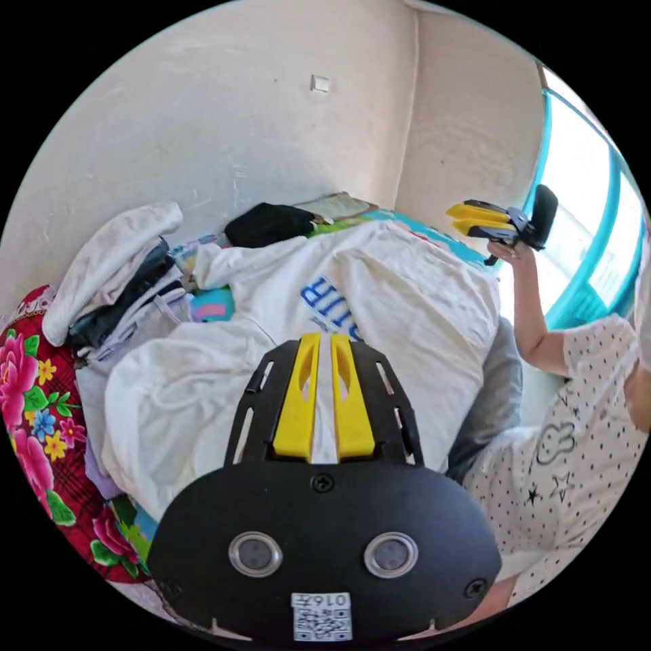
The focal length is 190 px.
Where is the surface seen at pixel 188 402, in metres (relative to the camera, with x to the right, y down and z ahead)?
(-0.190, 0.097, 0.208)

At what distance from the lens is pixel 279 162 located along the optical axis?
0.678 m

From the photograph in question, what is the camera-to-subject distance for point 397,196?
4.871 ft

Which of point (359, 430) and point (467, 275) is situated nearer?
point (359, 430)

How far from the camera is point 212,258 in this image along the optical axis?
46.5cm

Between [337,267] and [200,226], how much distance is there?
0.645 meters

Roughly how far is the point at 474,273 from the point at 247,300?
27.04 inches

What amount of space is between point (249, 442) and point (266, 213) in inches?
32.67

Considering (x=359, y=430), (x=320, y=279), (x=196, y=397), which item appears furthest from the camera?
(x=320, y=279)

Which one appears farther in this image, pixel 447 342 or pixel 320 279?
pixel 320 279

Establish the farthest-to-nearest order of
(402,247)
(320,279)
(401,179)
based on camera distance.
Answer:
(401,179), (402,247), (320,279)

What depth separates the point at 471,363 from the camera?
0.350m

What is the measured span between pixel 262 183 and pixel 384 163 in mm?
1054

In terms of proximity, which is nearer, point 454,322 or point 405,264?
point 454,322

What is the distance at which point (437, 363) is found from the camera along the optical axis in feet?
1.154

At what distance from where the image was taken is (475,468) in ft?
1.047

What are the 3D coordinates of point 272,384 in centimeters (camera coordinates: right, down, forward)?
(-2.5, 2.4, 8.3)

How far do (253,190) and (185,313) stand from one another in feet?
2.354

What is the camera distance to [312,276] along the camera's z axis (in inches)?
18.92

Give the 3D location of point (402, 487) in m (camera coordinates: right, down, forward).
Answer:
(0.021, 0.046, 0.042)

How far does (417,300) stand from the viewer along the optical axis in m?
0.444

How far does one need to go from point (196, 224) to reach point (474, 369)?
1.060 m

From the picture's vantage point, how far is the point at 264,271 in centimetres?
47.9
